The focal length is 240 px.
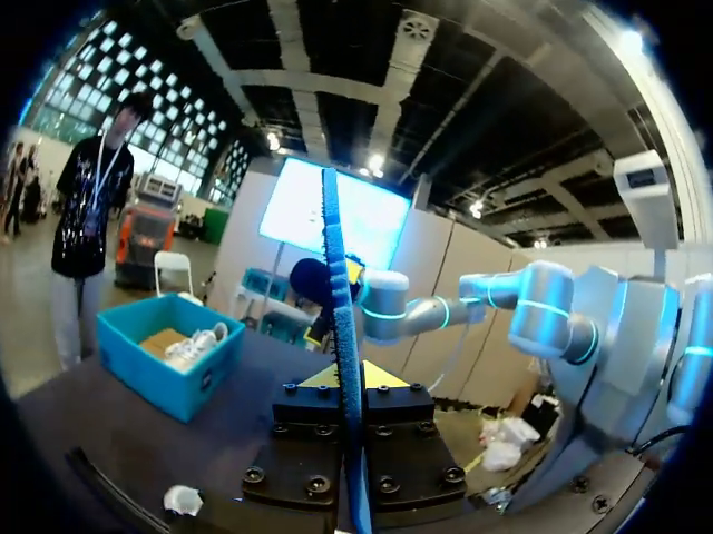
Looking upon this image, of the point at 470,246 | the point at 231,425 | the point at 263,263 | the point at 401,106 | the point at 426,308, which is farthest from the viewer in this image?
the point at 401,106

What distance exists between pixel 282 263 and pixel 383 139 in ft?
15.134

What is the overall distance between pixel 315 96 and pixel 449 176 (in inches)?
160.52

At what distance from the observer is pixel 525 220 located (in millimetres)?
5607

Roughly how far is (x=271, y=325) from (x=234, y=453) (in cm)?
171.2

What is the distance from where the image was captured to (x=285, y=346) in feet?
3.141

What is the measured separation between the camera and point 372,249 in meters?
1.818

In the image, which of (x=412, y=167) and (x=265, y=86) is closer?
(x=265, y=86)

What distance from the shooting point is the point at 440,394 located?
2.227 meters

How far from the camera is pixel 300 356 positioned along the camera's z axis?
0.910 metres

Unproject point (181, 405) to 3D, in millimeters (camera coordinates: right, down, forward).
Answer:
(-344, 264, 316)

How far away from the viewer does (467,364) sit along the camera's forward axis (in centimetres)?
219.2

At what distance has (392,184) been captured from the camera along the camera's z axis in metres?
6.928

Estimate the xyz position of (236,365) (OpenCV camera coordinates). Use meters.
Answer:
(-0.378, 0.299, 0.649)

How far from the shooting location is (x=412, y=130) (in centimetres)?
467.9

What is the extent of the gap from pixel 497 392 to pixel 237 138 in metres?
9.139

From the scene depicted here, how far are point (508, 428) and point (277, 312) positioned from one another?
250.0 cm

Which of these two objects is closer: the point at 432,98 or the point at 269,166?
the point at 432,98

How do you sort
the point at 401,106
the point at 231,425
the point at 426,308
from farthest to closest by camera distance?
1. the point at 401,106
2. the point at 426,308
3. the point at 231,425

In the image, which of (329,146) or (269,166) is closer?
(329,146)

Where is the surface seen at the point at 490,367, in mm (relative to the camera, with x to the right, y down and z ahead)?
(1539, 1075, 2184)

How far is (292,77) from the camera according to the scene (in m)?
3.657

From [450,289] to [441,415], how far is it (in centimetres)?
135.6
